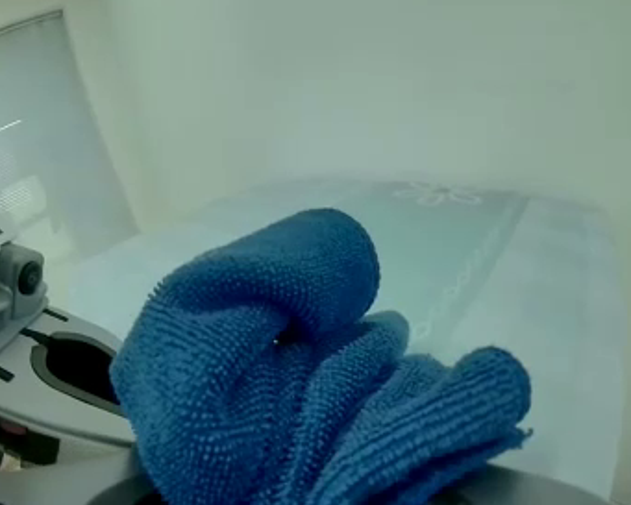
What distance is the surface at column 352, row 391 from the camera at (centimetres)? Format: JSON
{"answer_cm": 7.2}
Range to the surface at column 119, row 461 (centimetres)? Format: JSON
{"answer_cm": 5.4}
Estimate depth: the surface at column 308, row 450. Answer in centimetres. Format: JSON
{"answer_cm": 6.1}
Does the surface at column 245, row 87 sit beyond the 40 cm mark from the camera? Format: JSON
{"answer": true}
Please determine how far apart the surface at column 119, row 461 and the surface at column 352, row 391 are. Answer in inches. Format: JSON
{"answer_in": 2.8}
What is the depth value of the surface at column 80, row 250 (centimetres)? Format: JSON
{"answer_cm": 171.0}
